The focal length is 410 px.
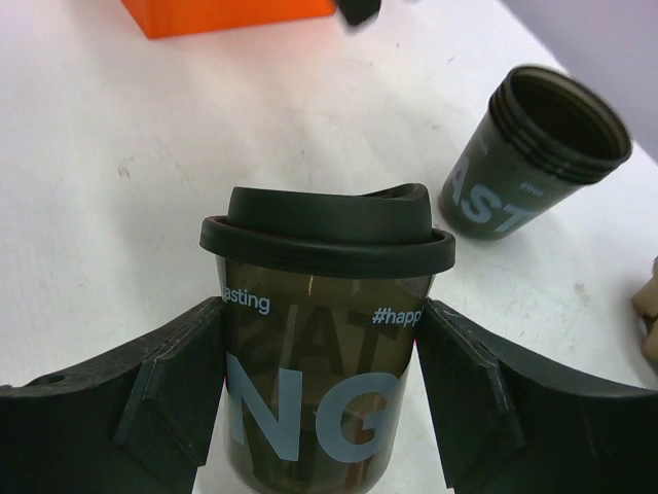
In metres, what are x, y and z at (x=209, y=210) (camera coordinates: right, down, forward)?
(-0.078, -0.024, 0.270)

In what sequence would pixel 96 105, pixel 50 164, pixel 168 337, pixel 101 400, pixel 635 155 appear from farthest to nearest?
pixel 635 155
pixel 96 105
pixel 50 164
pixel 168 337
pixel 101 400

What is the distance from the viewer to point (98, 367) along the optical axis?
8.4 centimetres

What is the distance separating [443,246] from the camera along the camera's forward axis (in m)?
0.123

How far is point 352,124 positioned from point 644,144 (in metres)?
0.411

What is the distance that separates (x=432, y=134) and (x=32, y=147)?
1.045ft

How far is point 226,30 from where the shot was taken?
1.247 ft

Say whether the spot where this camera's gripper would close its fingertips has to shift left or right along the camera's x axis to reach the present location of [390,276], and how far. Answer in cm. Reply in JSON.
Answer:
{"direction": "right", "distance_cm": 2.0}

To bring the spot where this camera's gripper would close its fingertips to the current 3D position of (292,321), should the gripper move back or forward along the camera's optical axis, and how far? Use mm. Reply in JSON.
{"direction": "back", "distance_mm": 37}

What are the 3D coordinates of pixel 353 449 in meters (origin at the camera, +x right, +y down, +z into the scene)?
(0.008, 0.064, 0.126)

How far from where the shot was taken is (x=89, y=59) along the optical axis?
31.3cm

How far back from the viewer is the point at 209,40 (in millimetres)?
364

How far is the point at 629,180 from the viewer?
440 mm

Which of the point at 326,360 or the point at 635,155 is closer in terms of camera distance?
the point at 326,360

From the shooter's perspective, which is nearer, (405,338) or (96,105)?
(405,338)

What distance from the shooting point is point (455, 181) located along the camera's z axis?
11.83 inches

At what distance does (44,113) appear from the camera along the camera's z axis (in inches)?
10.80

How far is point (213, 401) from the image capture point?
4.82 inches

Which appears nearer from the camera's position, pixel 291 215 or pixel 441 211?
pixel 291 215

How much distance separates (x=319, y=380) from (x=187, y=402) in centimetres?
3.6

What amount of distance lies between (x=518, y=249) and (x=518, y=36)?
15.35 inches

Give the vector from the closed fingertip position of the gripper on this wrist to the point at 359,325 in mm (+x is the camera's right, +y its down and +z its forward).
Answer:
(12, 4, -36)

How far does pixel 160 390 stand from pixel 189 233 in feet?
0.604

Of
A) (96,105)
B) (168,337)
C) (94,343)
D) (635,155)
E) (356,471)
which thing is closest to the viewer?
(168,337)

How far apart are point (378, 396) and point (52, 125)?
0.281 m

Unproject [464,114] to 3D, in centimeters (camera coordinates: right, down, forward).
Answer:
(14.2, -13.5, 41.6)

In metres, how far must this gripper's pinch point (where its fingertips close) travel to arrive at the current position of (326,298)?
0.040
